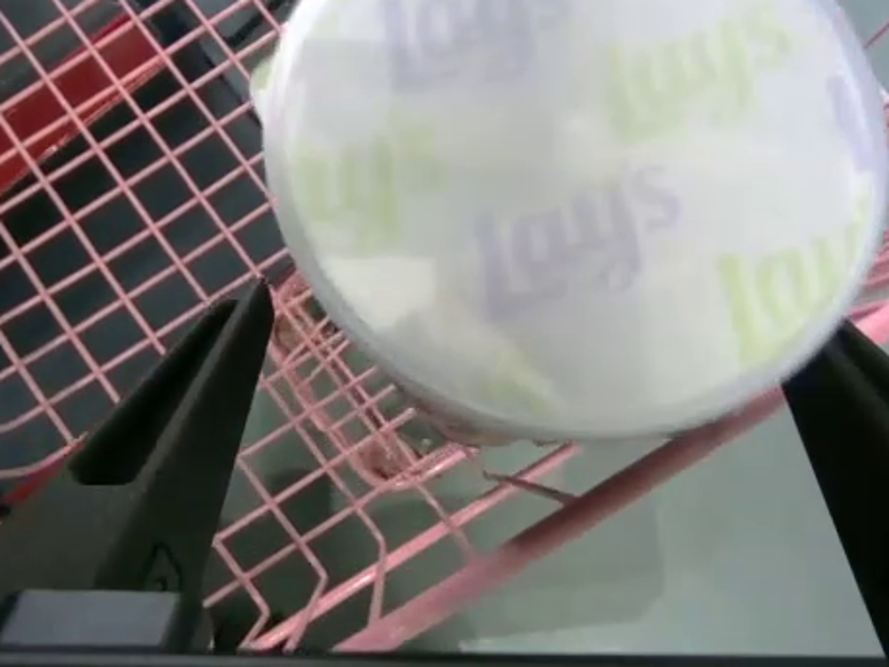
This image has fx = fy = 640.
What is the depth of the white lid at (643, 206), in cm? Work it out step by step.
Real span ≈ 6.9 cm
Edge pixels: (277, 206), (882, 206)
Span in pixels = 882 - 277 = 605 px
Distance = focal length * real span / span in pixels = 640 * 6.9 / 605 = 7.3 cm
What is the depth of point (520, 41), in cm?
7.5
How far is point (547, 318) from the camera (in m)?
0.070
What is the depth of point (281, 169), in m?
0.074
